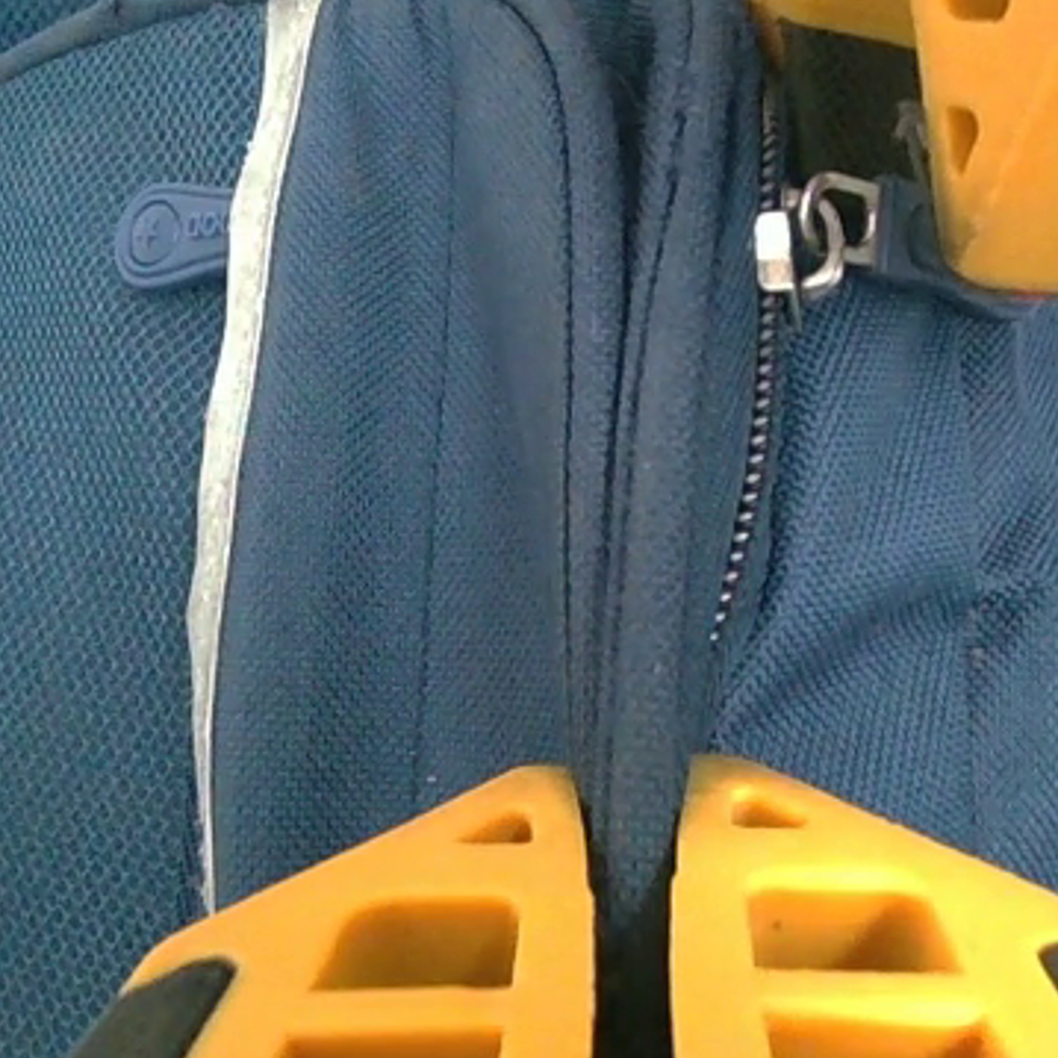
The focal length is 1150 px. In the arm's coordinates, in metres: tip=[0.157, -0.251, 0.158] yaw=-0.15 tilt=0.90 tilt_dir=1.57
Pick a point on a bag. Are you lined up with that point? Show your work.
Bag: pixel (310, 431)
Spot straight below the gripper: (755, 877)
Gap right in the image ≈ -0.034 m
Gap up in the image ≈ 0.038 m
Image right, in the arm's axes = (cos(yaw), sin(yaw)) = (cos(-0.15), sin(-0.15)) = (0.989, -0.149)
Image up, in the arm's axes = (-sin(yaw), cos(yaw)) = (0.149, 0.989)
Move = gap right * image right + gap up * image up = -0.034 * (0.989, -0.149) + 0.038 * (0.149, 0.989) = (-0.028, 0.043) m
Goal = tip + move = (0.157, -0.251) + (-0.028, 0.043) = (0.129, -0.208) m
Length of the move = sqrt((-0.028)^2 + 0.043^2) = 0.051 m
Lined up (within 0.02 m)? 0.051 >= 0.02, so no
